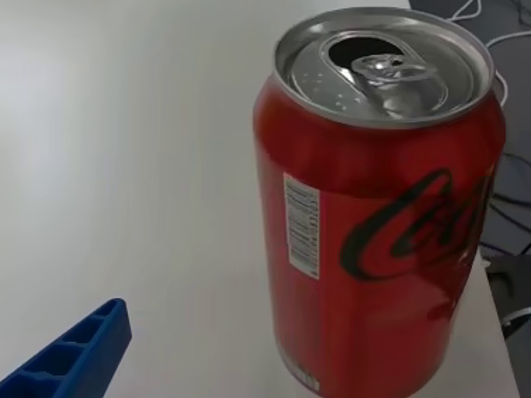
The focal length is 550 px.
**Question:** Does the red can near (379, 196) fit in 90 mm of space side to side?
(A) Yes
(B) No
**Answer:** (A) Yes

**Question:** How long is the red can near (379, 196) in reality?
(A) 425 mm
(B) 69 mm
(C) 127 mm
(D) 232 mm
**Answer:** (C) 127 mm

